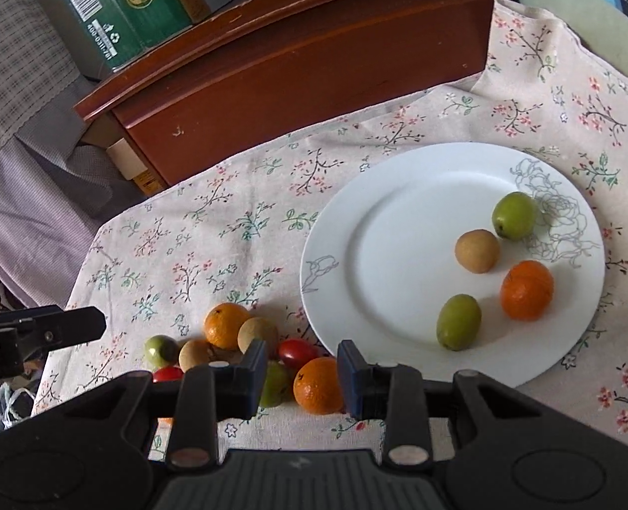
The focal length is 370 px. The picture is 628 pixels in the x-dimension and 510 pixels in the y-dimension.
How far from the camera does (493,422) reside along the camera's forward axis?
0.063 m

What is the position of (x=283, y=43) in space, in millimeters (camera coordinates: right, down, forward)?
(-27, -202, 312)

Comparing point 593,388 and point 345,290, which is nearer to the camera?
point 593,388

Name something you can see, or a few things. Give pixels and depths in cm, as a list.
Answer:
- orange (317, 385): 18.8 cm

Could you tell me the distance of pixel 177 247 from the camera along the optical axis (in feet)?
1.212

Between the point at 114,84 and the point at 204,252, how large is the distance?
8.18 inches

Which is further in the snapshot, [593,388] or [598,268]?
[598,268]

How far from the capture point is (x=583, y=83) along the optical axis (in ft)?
0.644

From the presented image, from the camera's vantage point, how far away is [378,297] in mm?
234

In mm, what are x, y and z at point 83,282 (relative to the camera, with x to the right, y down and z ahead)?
(-288, 33, 401)

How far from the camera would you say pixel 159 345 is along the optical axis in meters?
0.253

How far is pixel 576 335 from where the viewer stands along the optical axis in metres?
0.157

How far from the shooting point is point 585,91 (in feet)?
0.654

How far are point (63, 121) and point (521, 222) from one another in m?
0.675

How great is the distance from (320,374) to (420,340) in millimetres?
61

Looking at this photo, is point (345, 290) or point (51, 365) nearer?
point (345, 290)

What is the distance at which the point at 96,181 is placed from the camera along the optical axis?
552mm

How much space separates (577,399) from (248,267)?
0.259m
